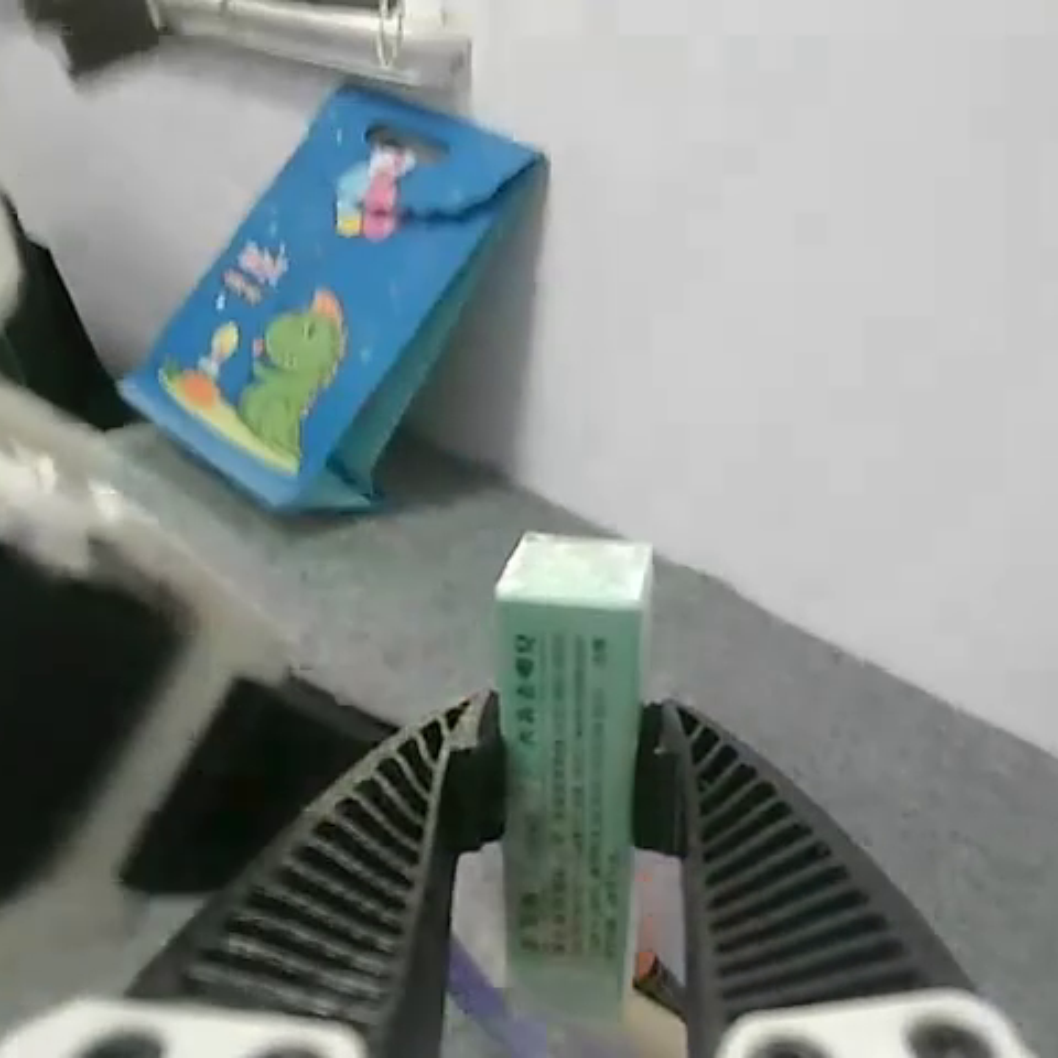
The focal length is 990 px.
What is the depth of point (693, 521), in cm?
61.4
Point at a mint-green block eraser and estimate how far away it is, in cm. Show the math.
Pixel: (569, 640)
Edge pixels: (508, 775), (634, 782)
Apparent span = √((634 − 508)² + (782 − 775)²) = 126 px
Physical span ≈ 1.5 cm
Distance = focal length × physical span / apparent span = 990 × 1.5 / 126 = 11.8 cm
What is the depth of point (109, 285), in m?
0.95
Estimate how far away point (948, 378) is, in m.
0.49
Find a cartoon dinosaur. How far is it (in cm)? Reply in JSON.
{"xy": [325, 300], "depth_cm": 62.8}
